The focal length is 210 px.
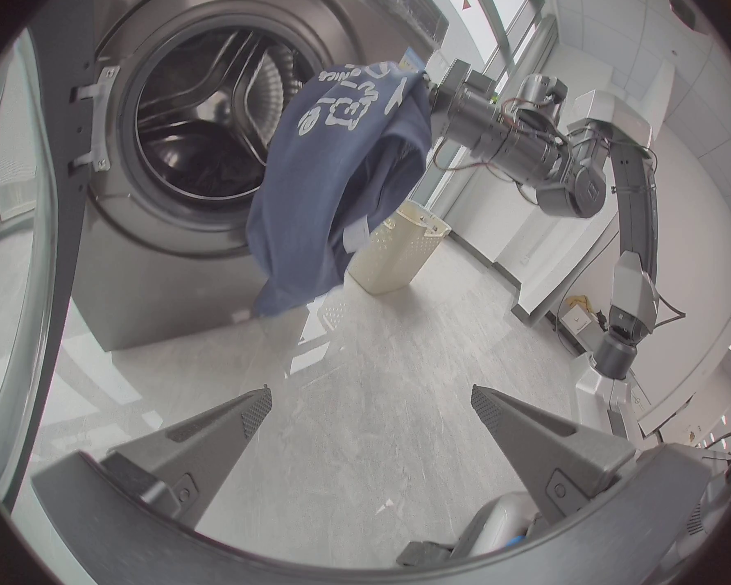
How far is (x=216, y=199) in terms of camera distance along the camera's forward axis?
319 millimetres

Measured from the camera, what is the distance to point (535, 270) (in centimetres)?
212.3

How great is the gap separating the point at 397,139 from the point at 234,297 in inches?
18.02

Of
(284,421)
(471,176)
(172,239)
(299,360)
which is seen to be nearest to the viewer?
(172,239)

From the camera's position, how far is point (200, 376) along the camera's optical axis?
1.263ft

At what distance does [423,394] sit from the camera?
2.054ft

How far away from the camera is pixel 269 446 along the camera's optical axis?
0.359 metres

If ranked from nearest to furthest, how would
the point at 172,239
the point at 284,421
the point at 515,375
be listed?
the point at 172,239 → the point at 284,421 → the point at 515,375

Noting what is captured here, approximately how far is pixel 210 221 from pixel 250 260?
12.1 cm

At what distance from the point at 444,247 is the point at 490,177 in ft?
3.251

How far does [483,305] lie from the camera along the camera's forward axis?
1363mm

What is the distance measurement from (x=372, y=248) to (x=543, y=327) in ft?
6.770

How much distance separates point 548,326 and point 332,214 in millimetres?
2682

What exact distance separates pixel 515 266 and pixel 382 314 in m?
2.320

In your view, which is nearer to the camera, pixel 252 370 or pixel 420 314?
pixel 252 370

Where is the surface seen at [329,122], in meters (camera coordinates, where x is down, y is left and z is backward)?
(-0.146, 0.032, -0.149)

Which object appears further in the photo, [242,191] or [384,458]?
[384,458]

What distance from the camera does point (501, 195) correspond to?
1.922 m

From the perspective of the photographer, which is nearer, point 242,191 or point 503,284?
point 242,191

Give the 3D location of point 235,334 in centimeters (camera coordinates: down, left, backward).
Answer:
(11.4, 33.9, -49.9)

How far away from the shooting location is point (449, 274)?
1.478 m

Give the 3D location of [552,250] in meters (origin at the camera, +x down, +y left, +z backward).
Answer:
(-0.462, -2.170, -1.937)

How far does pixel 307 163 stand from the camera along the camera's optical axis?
163 mm
